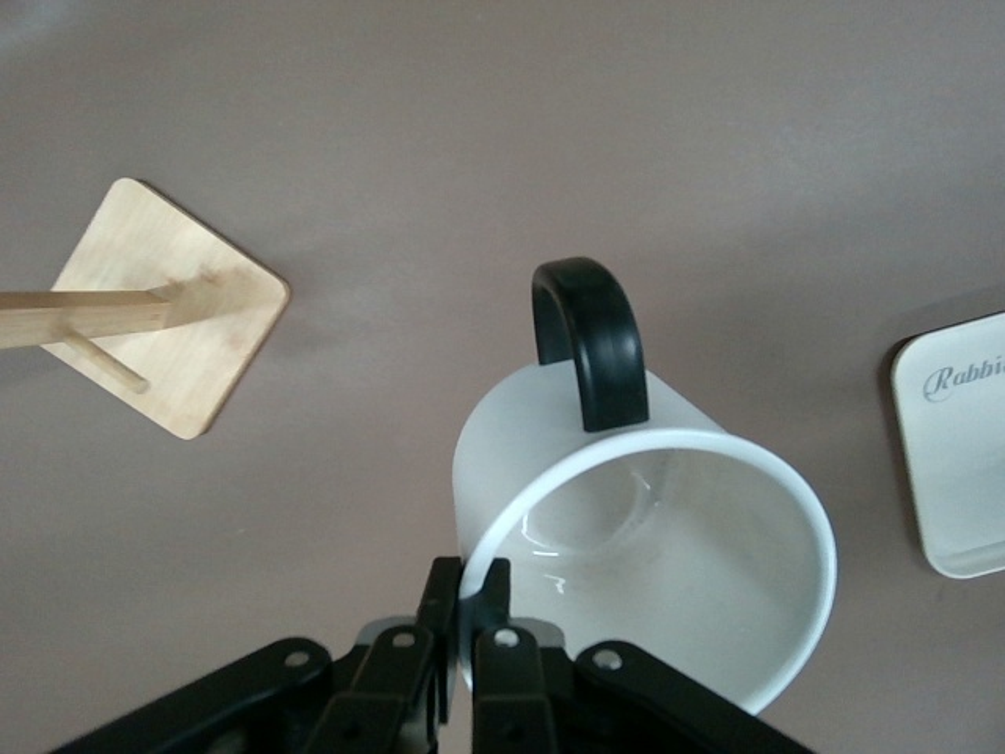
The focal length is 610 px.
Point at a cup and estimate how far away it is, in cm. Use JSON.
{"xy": [676, 519], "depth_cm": 21.3}
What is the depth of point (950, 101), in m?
0.477
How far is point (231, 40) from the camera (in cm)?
47.2
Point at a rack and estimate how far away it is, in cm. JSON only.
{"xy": [157, 322], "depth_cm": 48.4}
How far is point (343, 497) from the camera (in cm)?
52.9
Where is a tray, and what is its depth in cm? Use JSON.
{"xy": [958, 456], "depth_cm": 51.8}
